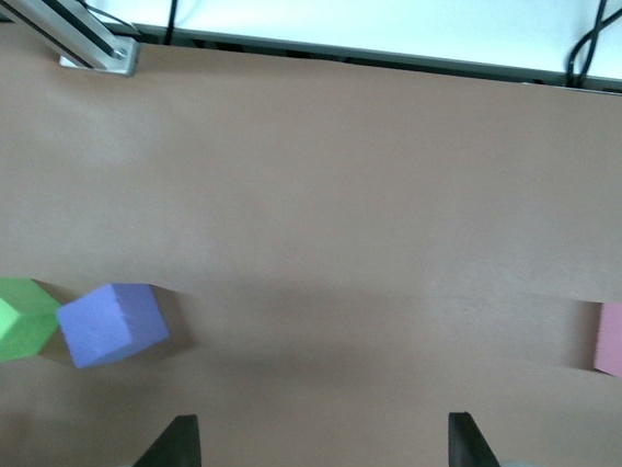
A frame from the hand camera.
Q1. Which way, right or left, is the correct direction to pan the camera to centre the green block seen at 27,307?
A1. Left

Q2. If this photo were flipped top-to-bottom, on which side would the green block seen at 27,307 appear, right or left?
A2. Left

